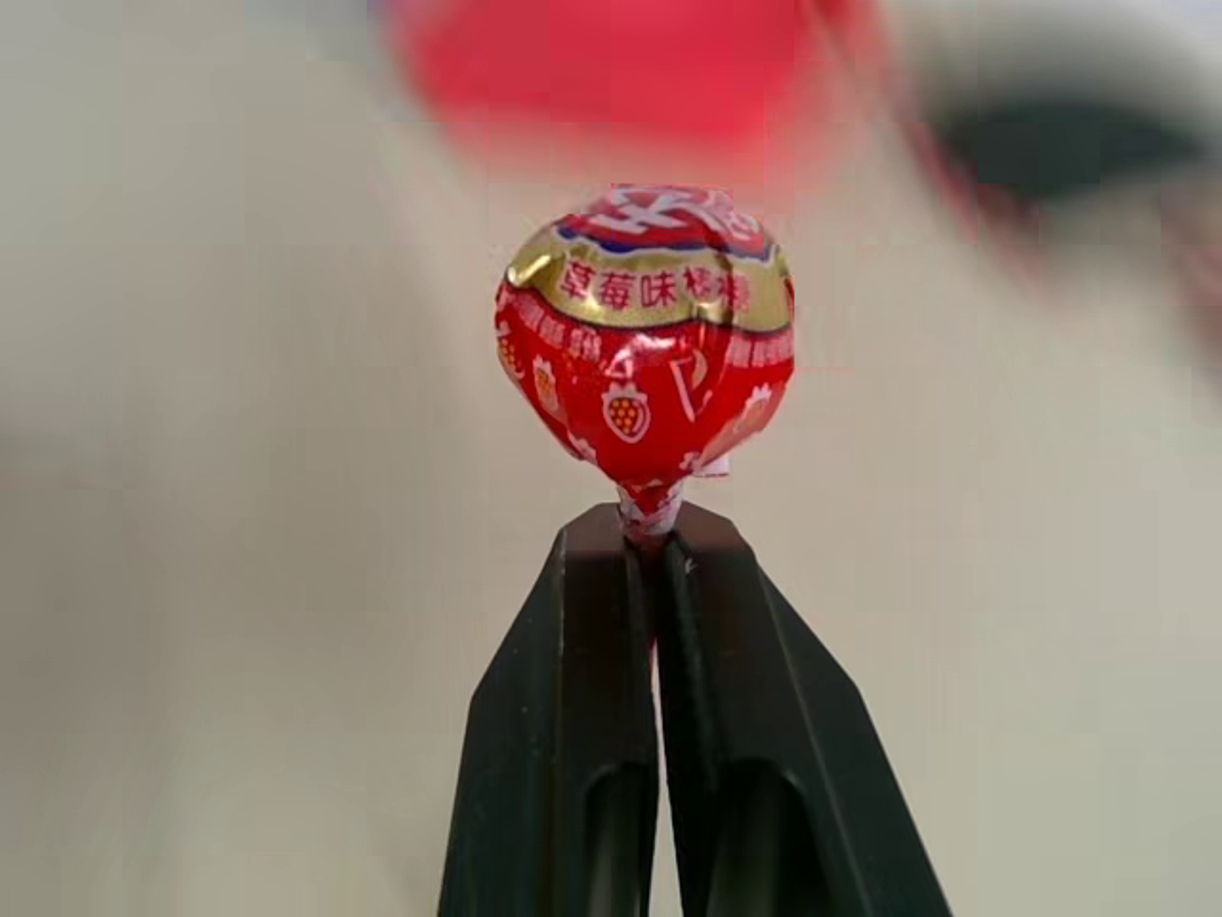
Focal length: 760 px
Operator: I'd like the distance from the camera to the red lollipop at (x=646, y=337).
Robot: It's 7.0 cm away.
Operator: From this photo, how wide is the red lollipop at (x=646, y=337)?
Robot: That'd be about 3.0 cm.
